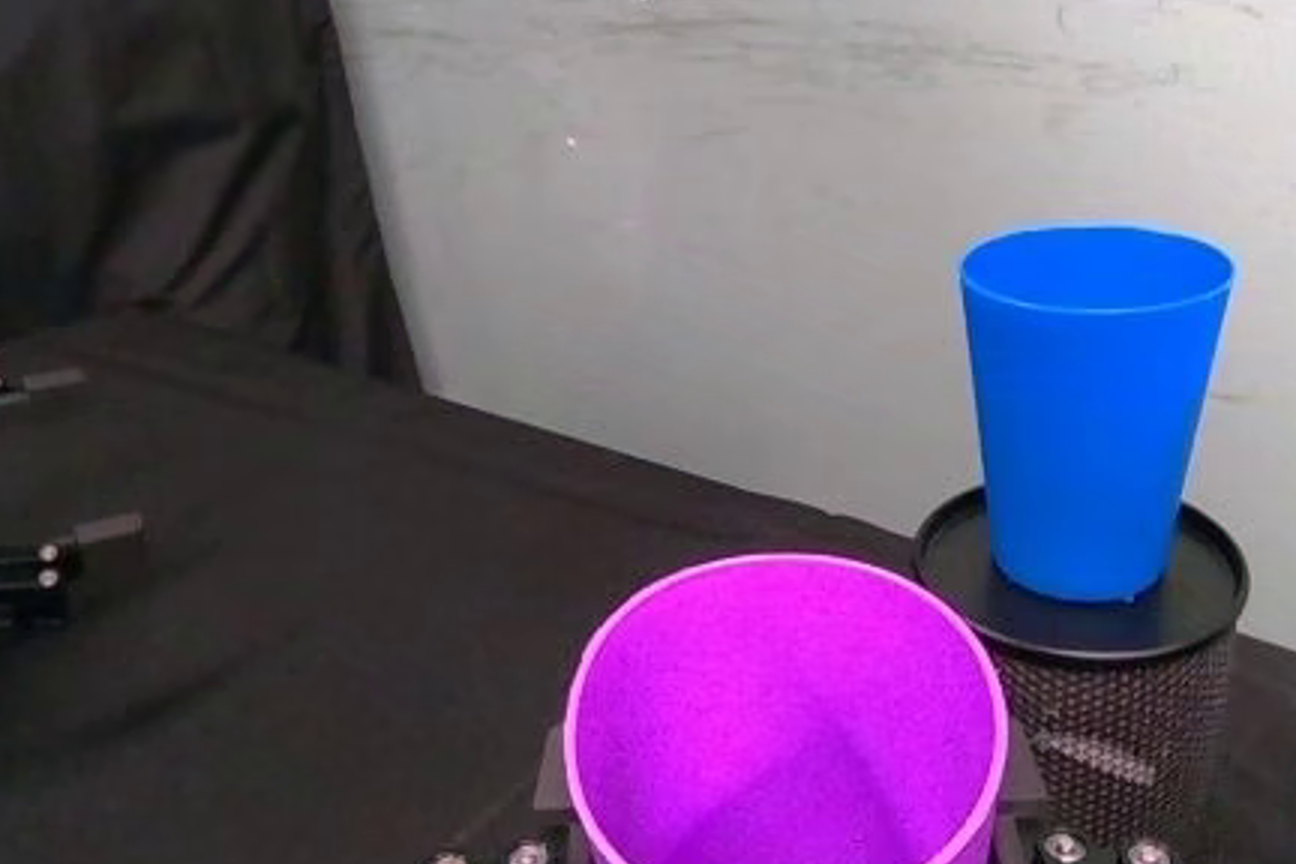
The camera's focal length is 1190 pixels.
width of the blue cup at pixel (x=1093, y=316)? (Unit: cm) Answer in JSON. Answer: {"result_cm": 5.0}
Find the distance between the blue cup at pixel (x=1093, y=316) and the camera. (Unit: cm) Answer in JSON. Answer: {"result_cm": 25.7}
